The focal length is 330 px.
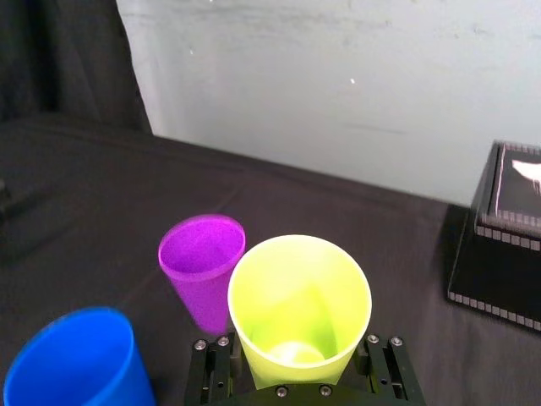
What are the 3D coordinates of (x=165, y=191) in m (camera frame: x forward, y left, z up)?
(0.452, 0.148, 0.023)

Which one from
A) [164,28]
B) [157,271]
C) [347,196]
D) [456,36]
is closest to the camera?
[157,271]

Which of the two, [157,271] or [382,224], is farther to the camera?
[382,224]

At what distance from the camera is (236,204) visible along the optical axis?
41.8 centimetres

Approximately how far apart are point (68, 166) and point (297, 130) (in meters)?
0.46

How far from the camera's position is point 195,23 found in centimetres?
73.9

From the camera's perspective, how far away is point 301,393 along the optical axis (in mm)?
117

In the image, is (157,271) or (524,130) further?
(524,130)

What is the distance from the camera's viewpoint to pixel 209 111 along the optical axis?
86.6 cm

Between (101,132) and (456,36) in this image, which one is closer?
(456,36)

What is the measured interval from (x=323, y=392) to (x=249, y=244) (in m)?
0.25

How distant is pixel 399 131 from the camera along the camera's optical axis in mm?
635

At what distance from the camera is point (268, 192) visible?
433 millimetres

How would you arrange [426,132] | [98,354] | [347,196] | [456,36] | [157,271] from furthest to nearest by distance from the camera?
[426,132]
[456,36]
[347,196]
[157,271]
[98,354]

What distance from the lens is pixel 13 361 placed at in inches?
10.57

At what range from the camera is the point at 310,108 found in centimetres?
70.7

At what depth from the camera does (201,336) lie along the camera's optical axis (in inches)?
10.86

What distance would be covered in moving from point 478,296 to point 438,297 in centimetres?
3.3

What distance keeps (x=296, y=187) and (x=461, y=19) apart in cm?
36.2

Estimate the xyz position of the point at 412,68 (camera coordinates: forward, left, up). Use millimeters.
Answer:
(564, -236, 238)

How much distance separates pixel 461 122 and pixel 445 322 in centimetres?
42.5

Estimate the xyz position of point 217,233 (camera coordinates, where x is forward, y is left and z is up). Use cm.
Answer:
(27.2, 4.6, -2.1)

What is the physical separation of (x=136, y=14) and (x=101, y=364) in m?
0.86
